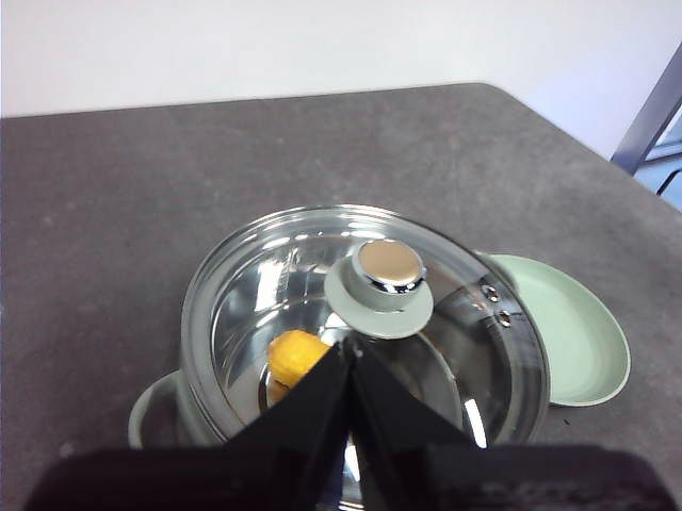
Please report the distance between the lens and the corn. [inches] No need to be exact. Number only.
14
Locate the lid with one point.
(368,320)
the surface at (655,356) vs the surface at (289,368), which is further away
surface at (655,356)
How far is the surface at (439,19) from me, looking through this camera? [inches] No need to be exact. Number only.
35
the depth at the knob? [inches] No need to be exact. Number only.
11
